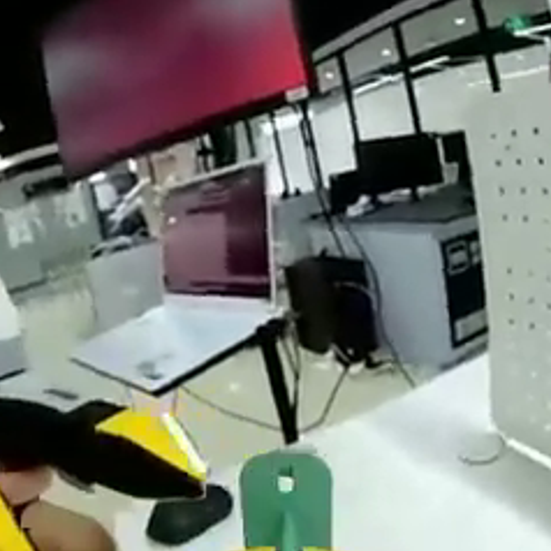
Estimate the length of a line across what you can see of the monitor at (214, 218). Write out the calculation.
True size ≈ 21.5 cm
Endpoints: (213, 173), (217, 294)
Size in the image = √((217 − 213)² + (294 − 173)²) = 121 px
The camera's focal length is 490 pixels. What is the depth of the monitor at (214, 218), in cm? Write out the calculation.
Depth = focal length × true size / size in the image = 490 × 21.5 / 121 = 87.1 cm
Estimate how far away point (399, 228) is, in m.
2.36
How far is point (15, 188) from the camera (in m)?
4.71
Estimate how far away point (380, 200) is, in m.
2.92
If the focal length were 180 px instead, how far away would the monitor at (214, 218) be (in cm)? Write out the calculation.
Depth = focal length × true size / size in the image = 180 × 21.5 / 121 = 32.0 cm
